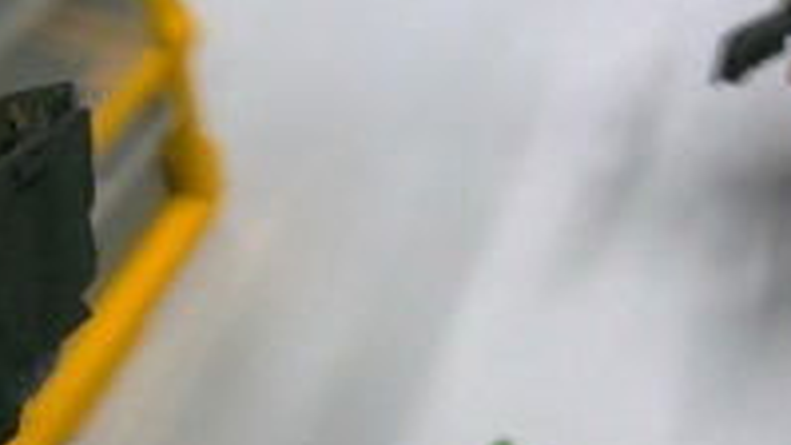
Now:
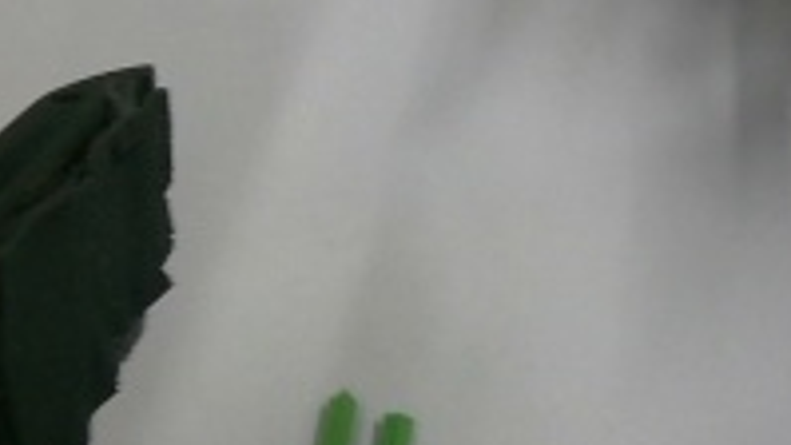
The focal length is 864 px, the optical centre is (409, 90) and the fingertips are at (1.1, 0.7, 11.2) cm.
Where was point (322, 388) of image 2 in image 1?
[490, 436]
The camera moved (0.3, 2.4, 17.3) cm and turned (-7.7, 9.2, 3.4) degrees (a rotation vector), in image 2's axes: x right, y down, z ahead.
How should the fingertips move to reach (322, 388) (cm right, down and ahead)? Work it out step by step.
Match in image 1: (490, 436)
Lens distortion: small
With the camera's turn undone = (490, 436) rotated by (7.7, -9.2, -3.4) degrees = (366, 305)
Parallax in y = 305 − 388 = -83 px
Pixels from centre = 305 − 90 = 215 px
Depth = (focal length × move down − pixels from centre × move ahead) ÷ parallax = (864 × 2.4 − 215 × 17.3) ÷ (-83) = (2073.6 − 3719.5) ÷ (-83) = -1645.9 ÷ (-83) = 19.8 cm
Right of the camera = (x − centre x) × depth ÷ focal length = (322 − 409) × 19.8 ÷ 864 = -2.0 cm
Down from the camera = (y − centre y) × depth ÷ focal length = (388 − 90) × 19.8 ÷ 864 = 6.8 cm
From the fingertips = (right, down, depth) − fingertips = (-2.0, 6.8, 19.8) − (1.1, 0.7, 11.2) = (-3.1, 6.1, 8.6) cm
Would closing now pinch that exact spot? no
